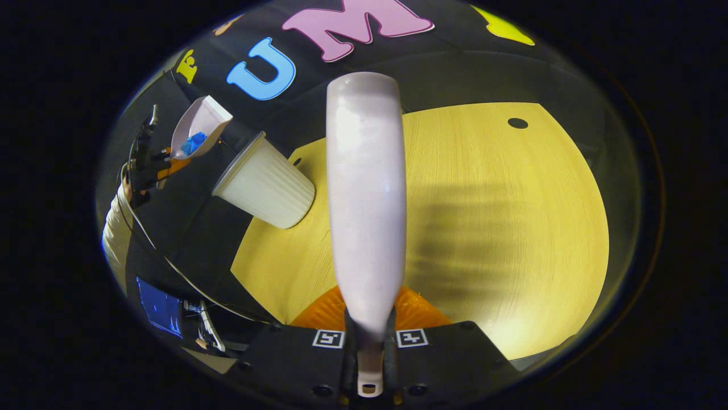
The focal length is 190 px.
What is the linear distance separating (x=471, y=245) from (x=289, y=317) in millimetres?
387

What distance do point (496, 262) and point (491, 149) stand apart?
0.230m

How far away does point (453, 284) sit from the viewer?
203mm

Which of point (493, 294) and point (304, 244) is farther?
point (304, 244)

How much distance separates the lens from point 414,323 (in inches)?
3.13

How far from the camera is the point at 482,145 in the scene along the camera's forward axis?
0.280 meters

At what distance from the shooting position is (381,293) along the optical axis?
0.092m

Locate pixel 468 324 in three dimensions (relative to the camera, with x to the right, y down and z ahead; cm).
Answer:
(5.2, 6.5, 6.2)

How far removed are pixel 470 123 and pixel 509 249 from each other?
0.321 m

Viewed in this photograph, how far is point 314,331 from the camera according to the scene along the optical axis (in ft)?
0.215

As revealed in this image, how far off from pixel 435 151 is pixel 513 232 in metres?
0.235

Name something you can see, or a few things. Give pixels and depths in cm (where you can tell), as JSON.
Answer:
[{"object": "small white broom", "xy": [366, 194], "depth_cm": 8.6}, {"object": "wooden desktop", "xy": [500, 228], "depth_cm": 20.3}, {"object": "white ribbed bin", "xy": [264, 185]}, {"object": "dustpan", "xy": [199, 131]}]

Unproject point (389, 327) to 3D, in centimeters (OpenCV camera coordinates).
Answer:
(1.3, 7.1, 7.8)

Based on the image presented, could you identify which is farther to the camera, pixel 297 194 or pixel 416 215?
pixel 297 194

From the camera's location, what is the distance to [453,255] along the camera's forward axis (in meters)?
0.225

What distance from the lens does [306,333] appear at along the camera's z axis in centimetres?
6.3

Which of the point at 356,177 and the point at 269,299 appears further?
the point at 269,299

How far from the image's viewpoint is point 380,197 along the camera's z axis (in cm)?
8.7
